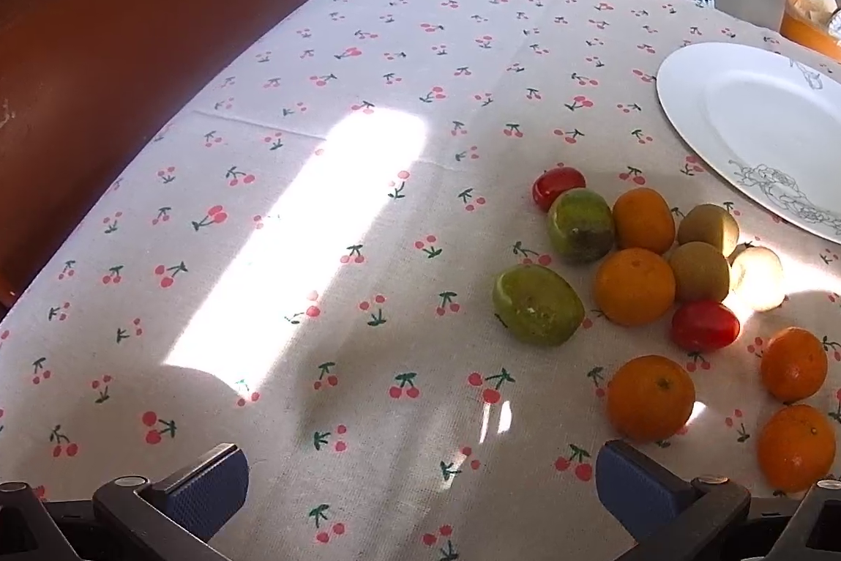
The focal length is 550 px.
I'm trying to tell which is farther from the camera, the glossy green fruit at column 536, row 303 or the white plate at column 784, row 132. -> The white plate
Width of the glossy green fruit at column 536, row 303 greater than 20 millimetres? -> Yes
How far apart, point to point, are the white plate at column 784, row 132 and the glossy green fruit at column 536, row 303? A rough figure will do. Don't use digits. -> Two hundred thirty-eight millimetres
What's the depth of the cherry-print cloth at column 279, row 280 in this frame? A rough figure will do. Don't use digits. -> Two hundred thirty-two millimetres
